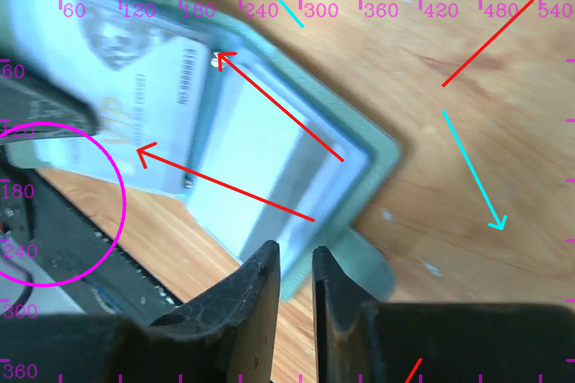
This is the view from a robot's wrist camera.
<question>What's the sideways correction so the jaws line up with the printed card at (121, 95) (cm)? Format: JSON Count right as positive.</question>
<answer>{"right_cm": -6.8}</answer>
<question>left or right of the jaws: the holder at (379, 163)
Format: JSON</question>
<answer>{"answer": "right"}</answer>
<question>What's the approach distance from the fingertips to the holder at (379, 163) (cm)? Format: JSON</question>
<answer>{"answer_cm": 1.1}</answer>
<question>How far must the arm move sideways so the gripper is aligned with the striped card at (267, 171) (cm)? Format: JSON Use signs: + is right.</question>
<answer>{"right_cm": -1.1}</answer>
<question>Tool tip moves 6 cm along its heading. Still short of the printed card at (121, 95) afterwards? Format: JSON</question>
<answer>{"answer": false}</answer>
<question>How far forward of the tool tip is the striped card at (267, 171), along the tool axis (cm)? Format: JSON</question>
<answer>{"answer_cm": 2.4}</answer>
